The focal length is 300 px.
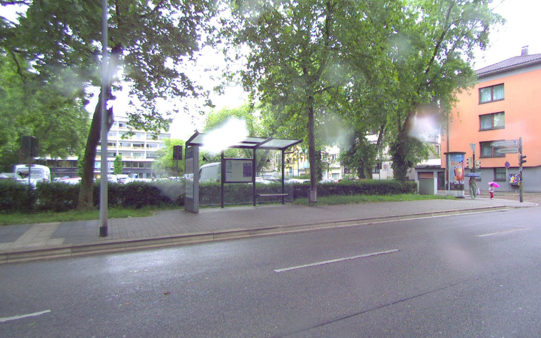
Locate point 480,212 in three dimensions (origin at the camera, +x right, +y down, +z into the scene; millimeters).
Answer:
(8595, 1726, 12171)

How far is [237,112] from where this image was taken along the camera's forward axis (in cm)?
4030

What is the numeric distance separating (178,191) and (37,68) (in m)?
6.98

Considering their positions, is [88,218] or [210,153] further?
[210,153]

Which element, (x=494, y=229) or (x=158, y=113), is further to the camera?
(x=158, y=113)

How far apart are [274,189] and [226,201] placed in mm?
2845

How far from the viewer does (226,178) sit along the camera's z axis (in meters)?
13.0

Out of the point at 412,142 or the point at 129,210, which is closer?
the point at 129,210

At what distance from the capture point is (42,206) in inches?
455

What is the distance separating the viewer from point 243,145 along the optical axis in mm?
13496

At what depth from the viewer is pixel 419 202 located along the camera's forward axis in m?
14.1

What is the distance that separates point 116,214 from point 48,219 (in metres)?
1.74

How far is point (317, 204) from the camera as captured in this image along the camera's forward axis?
1315cm

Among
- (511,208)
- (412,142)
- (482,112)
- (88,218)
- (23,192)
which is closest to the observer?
(88,218)

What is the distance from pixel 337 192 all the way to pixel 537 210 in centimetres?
857

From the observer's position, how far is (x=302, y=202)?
45.0 feet

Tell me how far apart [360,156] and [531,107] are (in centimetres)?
1741

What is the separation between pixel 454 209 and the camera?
12874 millimetres

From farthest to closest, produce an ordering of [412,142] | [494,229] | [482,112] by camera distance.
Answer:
[482,112]
[412,142]
[494,229]

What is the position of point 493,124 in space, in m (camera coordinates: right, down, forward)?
(23.20, -4.51, 30.81)

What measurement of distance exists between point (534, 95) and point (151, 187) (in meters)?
34.0

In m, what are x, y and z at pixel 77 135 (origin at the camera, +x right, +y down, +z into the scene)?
(-32.18, -5.34, 51.70)

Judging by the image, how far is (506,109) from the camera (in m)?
29.5
